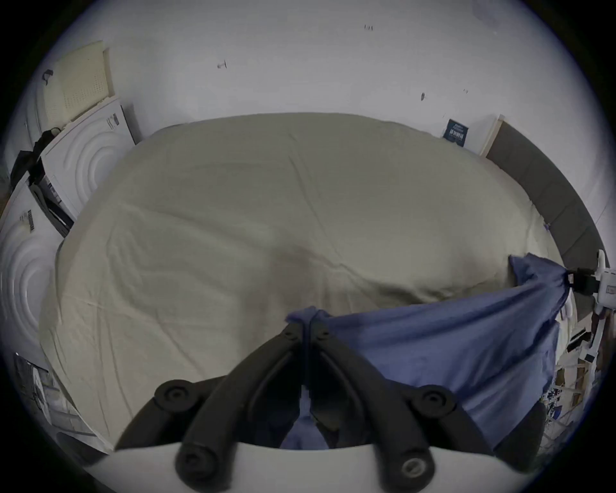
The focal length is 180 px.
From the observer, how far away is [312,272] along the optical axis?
0.718 feet

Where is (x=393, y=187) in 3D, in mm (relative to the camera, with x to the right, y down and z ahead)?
(172, -122, 332)

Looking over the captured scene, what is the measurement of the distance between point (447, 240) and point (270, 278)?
0.986 feet

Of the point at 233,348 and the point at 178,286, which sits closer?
the point at 233,348

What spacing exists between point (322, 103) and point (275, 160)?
0.592 m

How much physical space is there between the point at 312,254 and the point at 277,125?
0.533m

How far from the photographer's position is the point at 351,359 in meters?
0.069

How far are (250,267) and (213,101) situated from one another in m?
0.937

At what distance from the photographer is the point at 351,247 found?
0.794 ft

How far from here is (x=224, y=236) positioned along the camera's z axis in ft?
0.793

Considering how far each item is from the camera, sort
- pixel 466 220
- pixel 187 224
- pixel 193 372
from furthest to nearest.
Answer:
pixel 466 220, pixel 187 224, pixel 193 372

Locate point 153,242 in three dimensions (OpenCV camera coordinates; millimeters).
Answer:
(-256, -9, 231)

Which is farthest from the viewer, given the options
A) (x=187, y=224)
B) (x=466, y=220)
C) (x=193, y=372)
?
(x=466, y=220)

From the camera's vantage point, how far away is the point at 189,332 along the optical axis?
16.7 cm

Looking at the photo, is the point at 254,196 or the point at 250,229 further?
the point at 254,196

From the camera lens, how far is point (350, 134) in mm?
502

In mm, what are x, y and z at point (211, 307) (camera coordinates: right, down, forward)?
(-113, 71, 187)

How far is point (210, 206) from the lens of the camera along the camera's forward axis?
274 mm

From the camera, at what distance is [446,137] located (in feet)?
2.411

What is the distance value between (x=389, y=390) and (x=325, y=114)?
88.2 centimetres

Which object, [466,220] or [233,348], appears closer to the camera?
[233,348]

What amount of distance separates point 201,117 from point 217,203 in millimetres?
832

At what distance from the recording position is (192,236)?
0.240 metres
